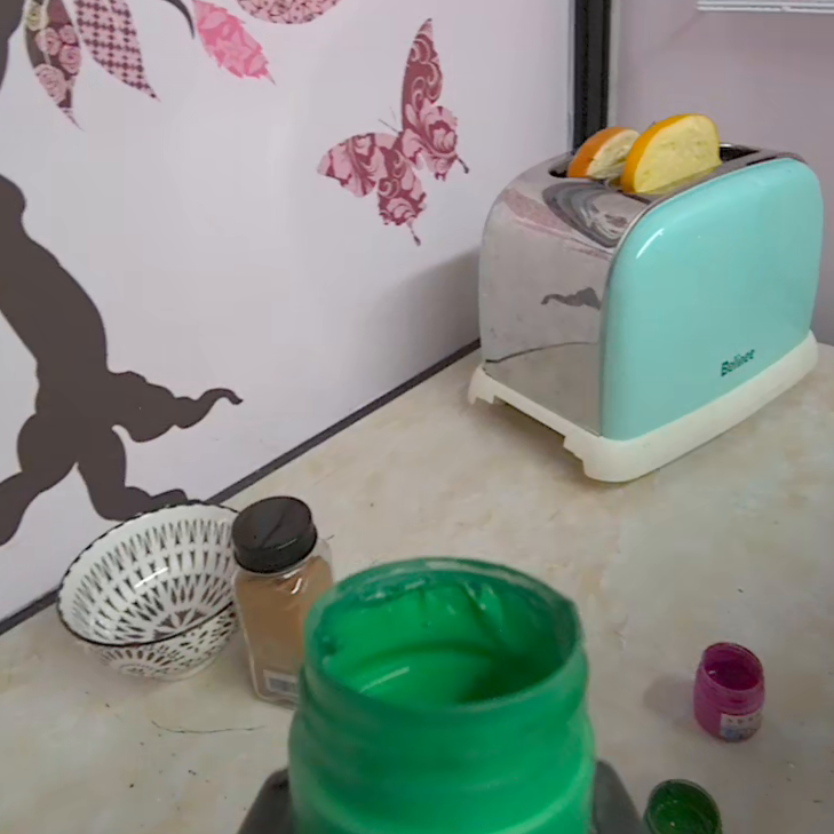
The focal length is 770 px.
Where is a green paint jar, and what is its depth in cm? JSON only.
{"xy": [444, 735], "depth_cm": 6.7}
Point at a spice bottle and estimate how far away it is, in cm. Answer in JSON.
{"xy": [284, 572], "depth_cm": 38.5}
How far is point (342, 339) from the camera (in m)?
0.72
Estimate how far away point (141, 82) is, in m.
0.53
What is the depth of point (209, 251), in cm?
59.5
